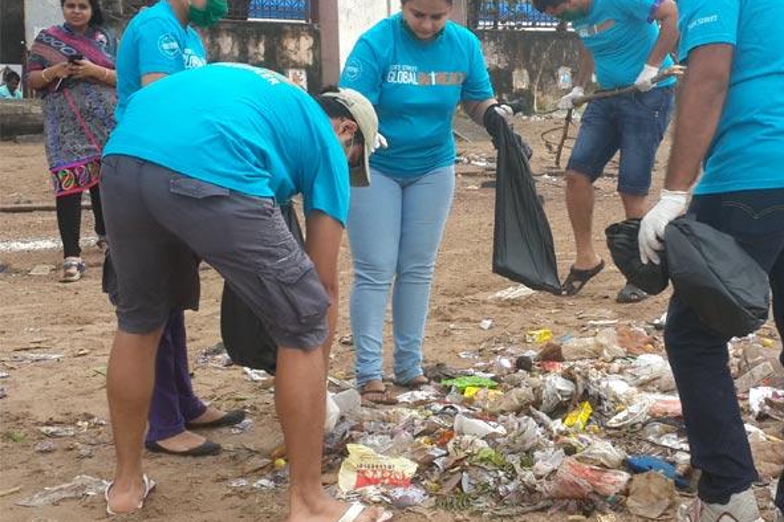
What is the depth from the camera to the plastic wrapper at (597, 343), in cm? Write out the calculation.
Opposite edges: (562, 356), (619, 341)
Real size across the line of sight ≈ 25.9 cm
Apparent size = √((619 - 562)² + (356 - 341)²) = 59 px
Focal length ≈ 1080 px
Distance = focal length × real size / apparent size = 1080 × 25.9 / 59 = 474.1 cm
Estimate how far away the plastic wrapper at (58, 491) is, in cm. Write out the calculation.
Opposite edges: (19, 501), (108, 483)
Real size across the line of sight ≈ 29.2 cm
Apparent size = √((108 - 19)² + (501 - 483)²) = 91 px
Distance = focal length × real size / apparent size = 1080 × 29.2 / 91 = 346.5 cm
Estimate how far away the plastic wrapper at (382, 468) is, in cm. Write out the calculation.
Opposite edges: (339, 467), (417, 467)
Real size across the line of sight ≈ 25.2 cm
Apparent size = 417 - 339 = 78 px
Distance = focal length × real size / apparent size = 1080 × 25.2 / 78 = 348.9 cm
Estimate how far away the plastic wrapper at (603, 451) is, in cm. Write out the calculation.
Opposite edges: (576, 454), (623, 463)
Real size across the line of sight ≈ 15.8 cm
Apparent size = √((623 - 576)² + (463 - 454)²) = 48 px
Distance = focal length × real size / apparent size = 1080 × 15.8 / 48 = 355.5 cm
